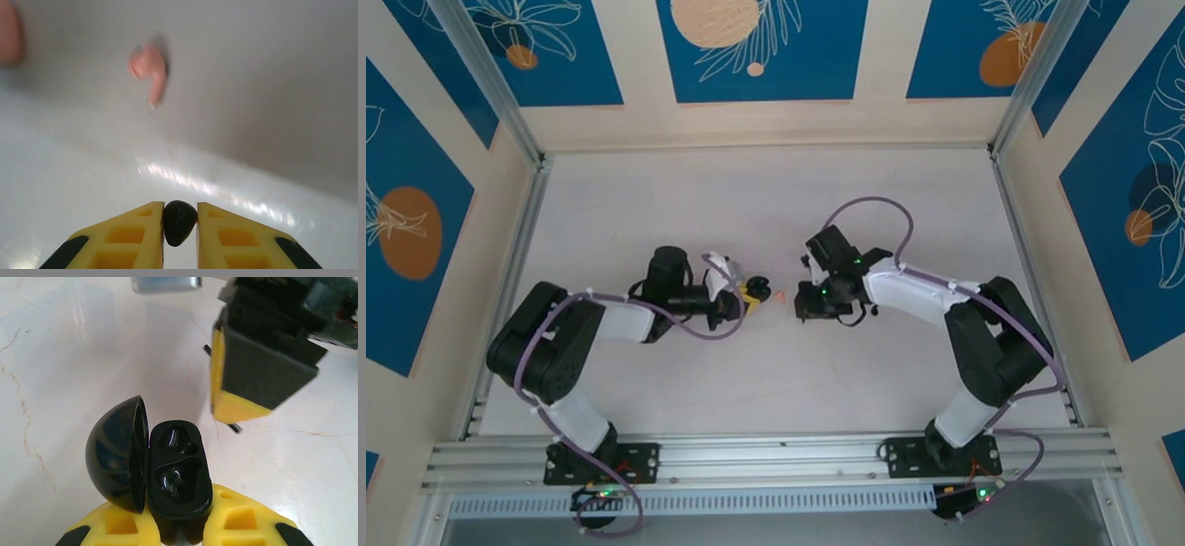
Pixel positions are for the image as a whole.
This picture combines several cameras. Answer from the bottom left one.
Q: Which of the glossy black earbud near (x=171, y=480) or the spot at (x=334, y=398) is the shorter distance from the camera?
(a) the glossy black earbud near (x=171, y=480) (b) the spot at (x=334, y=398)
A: a
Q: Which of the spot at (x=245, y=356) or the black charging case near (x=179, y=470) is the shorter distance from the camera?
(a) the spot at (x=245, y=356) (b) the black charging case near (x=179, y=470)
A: b
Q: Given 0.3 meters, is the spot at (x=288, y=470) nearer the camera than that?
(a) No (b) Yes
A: b
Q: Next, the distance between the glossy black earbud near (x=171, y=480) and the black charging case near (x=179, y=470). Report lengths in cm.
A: 0.5 centimeters
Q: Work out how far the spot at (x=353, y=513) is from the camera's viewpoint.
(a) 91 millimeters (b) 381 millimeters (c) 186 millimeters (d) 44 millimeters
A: c
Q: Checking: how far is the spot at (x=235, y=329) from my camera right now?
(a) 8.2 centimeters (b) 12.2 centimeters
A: b
